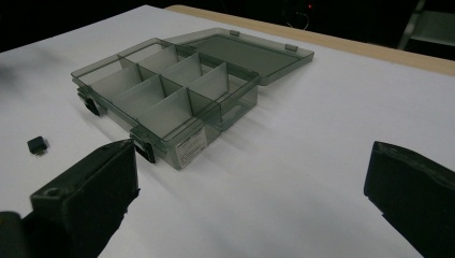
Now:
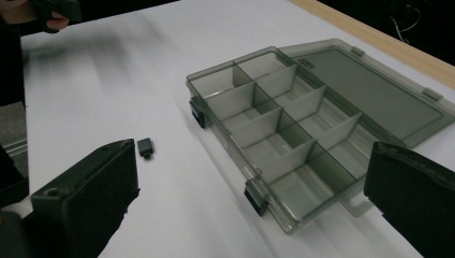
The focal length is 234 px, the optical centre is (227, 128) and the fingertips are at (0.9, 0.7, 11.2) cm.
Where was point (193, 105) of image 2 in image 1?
[82, 96]
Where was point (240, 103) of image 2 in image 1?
[126, 83]
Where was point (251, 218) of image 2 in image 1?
[145, 168]
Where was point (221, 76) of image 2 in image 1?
[110, 69]
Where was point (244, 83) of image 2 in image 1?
[126, 67]
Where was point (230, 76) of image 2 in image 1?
[120, 69]
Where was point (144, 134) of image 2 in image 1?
[37, 135]
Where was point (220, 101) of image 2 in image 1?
[104, 83]
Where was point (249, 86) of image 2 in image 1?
[131, 68]
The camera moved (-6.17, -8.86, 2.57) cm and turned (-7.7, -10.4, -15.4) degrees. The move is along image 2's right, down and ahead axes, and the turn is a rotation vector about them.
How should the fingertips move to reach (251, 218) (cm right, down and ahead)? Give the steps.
In image 1: (145, 168)
Lens distortion: small
Without the rotation = (145, 168) rotated by (7.7, 10.4, 15.4) degrees = (187, 119)
Disparity in y = 119 - 218 = -99 px
Pixels from centre = 119 - 128 = -9 px
Depth = (focal length × move down - pixels from centre × move ahead) / disparity = (234 × (-8.86) - (-9) × 2.57) / (-99) = (-2073.24 - (-23.13)) / (-99) = -2050.11 / (-99) = 20.7 cm
Right of the camera = (x - centre x) × depth / focal length = (251 - 227) × 20.7 / 234 = 2.1 cm
Down from the camera = (y - centre y) × depth / focal length = (218 - 128) × 20.7 / 234 = 8.0 cm
From the fingertips = (right, down, depth) - fingertips = (2.1, 8.0, 20.7) - (0.9, 0.7, 11.2) = (1.2, 7.3, 9.5) cm
Would closing now pinch that exact spot? no
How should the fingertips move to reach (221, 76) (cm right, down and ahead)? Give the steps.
In image 1: (110, 69)
Lens distortion: small
Without the rotation = (110, 69) rotated by (7.7, 10.4, 15.4) degrees = (177, 16)
Disparity in y = 16 - 76 = -60 px
Pixels from centre = 16 - 128 = -112 px
Depth = (focal length × move down - pixels from centre × move ahead) / disparity = (234 × (-8.86) - (-112) × 2.57) / (-60) = (-2073.24 - (-287.84)) / (-60) = -1785.4 / (-60) = 29.8 cm
Right of the camera = (x - centre x) × depth / focal length = (221 - 227) × 29.8 / 234 = -0.8 cm
Down from the camera = (y - centre y) × depth / focal length = (76 - 128) × 29.8 / 234 = -6.6 cm
From the fingertips = (right, down, depth) - fingertips = (-0.8, -6.6, 29.8) - (0.9, 0.7, 11.2) = (-1.7, -7.3, 18.6) cm
Would closing now pinch that exact spot? no
